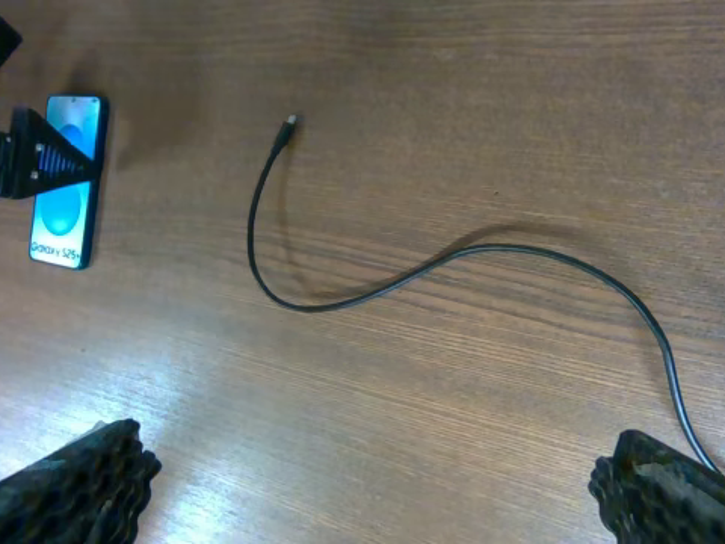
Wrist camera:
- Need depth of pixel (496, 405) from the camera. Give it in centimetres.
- 31.4 centimetres
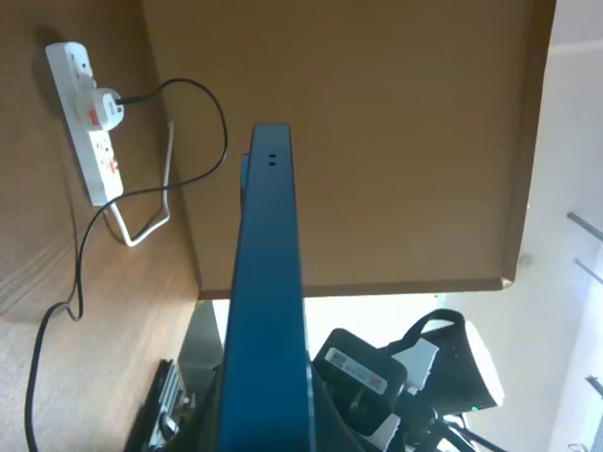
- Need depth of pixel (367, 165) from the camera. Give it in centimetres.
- 92.7 centimetres
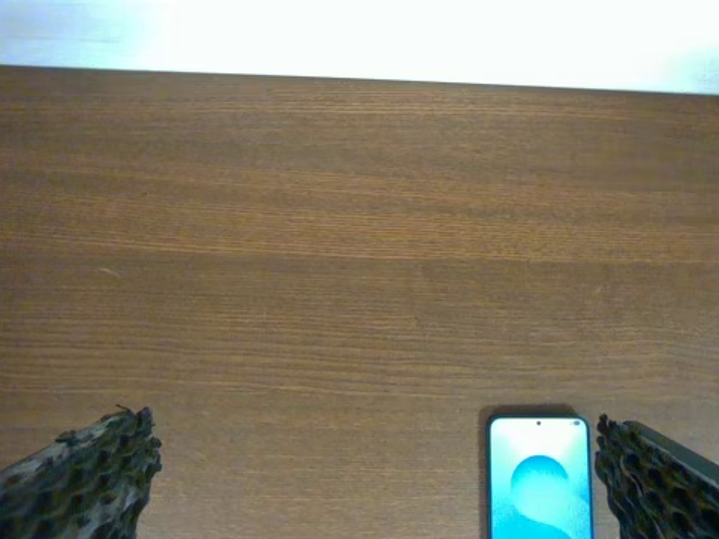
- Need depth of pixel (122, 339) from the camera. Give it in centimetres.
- 37.0 centimetres
